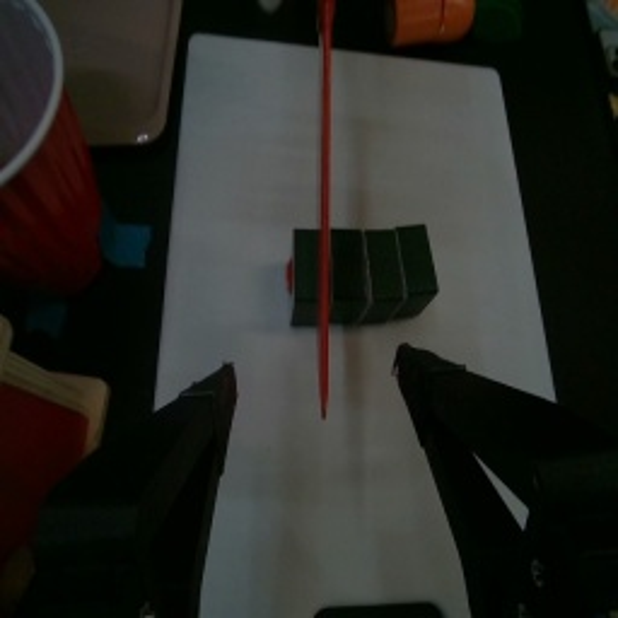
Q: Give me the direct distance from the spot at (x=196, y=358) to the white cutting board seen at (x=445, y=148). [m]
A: 0.242
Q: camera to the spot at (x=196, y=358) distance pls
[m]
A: 0.250
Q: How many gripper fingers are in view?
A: Two fingers
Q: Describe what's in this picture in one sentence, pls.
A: A dim wrist-cam view shows a dark gripper open over a white board with a row of dark green blocks on it, a thin red rod in front, and a red cup off to the left.
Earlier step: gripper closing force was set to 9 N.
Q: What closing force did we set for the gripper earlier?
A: The gripper closing force was set to 9 N.
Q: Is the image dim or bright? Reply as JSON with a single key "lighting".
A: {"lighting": "dim"}
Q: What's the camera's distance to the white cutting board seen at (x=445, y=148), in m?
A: 0.319
